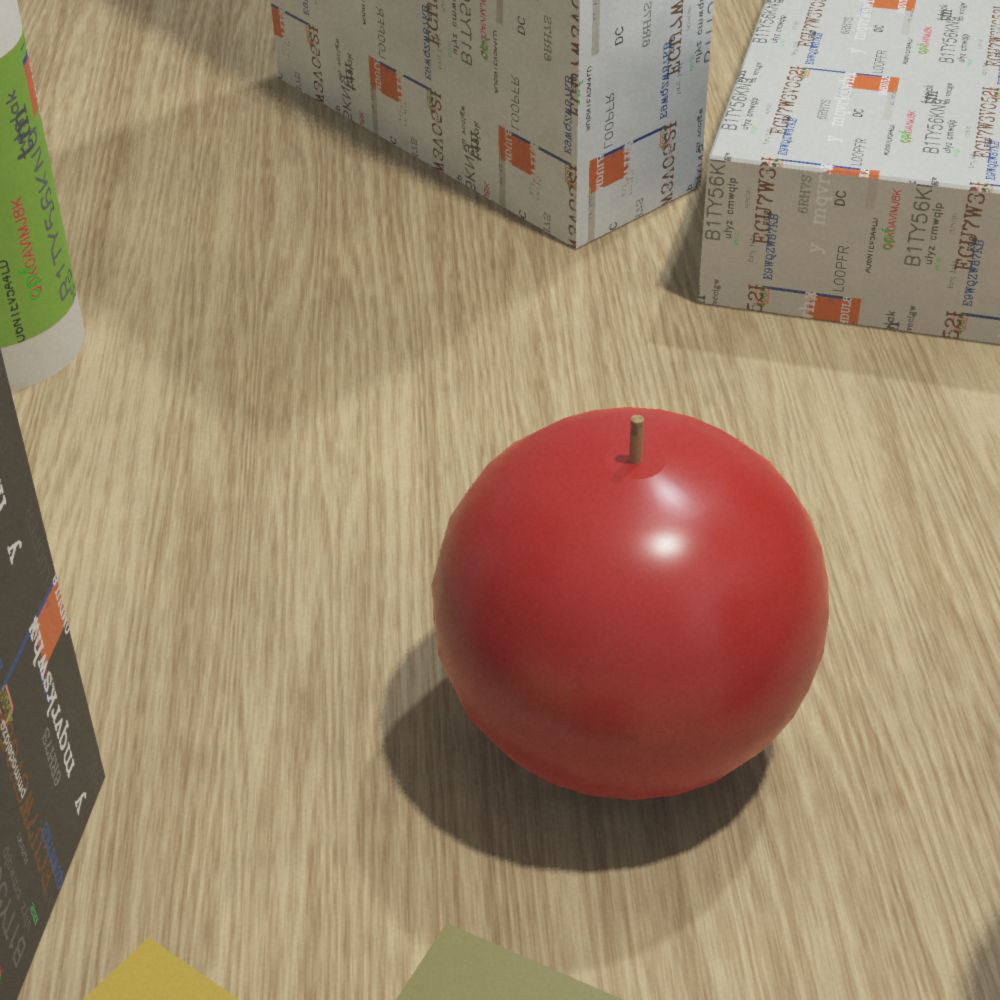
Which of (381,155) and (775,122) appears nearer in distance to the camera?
(775,122)

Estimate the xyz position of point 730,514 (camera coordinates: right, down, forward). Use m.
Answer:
(0.044, 0.003, 0.335)

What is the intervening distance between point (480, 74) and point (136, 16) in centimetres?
19.8

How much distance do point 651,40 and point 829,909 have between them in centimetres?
27.4

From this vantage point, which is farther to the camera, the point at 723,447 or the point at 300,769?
the point at 300,769

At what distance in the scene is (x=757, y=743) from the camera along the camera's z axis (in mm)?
347

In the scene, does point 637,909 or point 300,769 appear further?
point 300,769

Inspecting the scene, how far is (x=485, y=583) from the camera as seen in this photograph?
1.107 feet

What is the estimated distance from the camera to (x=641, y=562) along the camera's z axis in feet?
1.071

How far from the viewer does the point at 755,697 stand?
0.335m

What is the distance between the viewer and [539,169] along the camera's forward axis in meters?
0.535

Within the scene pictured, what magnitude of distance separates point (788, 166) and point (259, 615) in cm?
19.2

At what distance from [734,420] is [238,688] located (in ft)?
0.517

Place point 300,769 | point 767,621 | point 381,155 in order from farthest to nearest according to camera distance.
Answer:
point 381,155 → point 300,769 → point 767,621

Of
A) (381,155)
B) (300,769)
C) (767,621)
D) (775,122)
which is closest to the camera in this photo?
(767,621)

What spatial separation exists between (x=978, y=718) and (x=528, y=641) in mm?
119

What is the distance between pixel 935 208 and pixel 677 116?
0.099 meters

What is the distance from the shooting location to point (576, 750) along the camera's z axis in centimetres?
33.7

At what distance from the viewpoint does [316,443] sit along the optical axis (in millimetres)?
468

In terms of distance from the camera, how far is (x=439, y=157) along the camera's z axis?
0.573 meters

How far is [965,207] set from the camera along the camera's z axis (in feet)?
1.552

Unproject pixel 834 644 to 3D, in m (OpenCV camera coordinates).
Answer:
(0.078, 0.034, 0.408)

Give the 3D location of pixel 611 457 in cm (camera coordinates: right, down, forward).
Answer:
(2.2, -0.8, 34.1)
